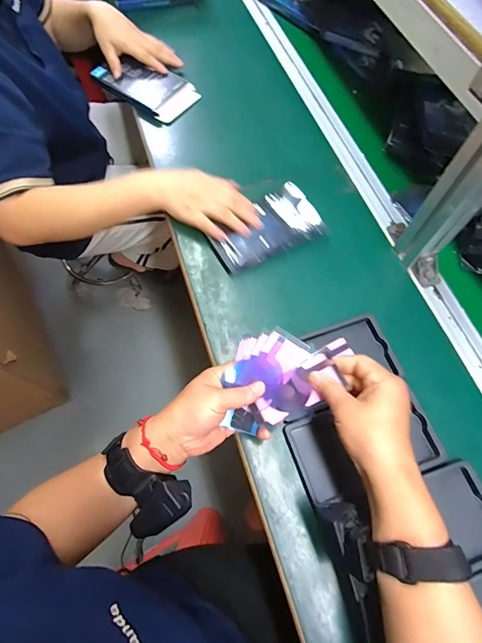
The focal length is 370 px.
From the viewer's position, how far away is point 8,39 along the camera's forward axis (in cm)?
49.8

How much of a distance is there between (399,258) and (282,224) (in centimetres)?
17.2

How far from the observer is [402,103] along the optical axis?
1.956 feet

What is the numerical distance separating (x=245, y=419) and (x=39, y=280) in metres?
1.033

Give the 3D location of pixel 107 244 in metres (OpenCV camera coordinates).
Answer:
(-0.323, -0.185, 0.863)

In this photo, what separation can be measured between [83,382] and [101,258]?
41.5 centimetres

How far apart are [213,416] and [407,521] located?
181 mm

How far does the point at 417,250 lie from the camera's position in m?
0.490

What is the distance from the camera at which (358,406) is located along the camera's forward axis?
0.339 meters

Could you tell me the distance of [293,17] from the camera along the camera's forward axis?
2.362 feet

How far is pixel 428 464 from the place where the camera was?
0.429 meters

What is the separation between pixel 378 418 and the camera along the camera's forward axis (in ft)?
1.069

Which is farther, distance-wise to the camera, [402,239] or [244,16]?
[244,16]

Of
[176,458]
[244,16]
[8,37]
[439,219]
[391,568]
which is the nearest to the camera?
[391,568]

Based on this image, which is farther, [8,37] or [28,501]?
[8,37]

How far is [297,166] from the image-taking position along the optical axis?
63.2 cm

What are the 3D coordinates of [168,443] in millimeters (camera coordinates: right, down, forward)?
(-72, 119, 366)

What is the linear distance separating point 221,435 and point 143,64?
65.7 centimetres

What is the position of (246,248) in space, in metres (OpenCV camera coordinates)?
(0.007, -0.106, 0.529)

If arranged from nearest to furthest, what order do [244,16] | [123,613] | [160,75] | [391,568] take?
1. [123,613]
2. [391,568]
3. [160,75]
4. [244,16]

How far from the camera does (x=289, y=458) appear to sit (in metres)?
0.434

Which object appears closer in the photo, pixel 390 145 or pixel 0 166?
pixel 0 166

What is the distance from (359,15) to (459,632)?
0.898 m
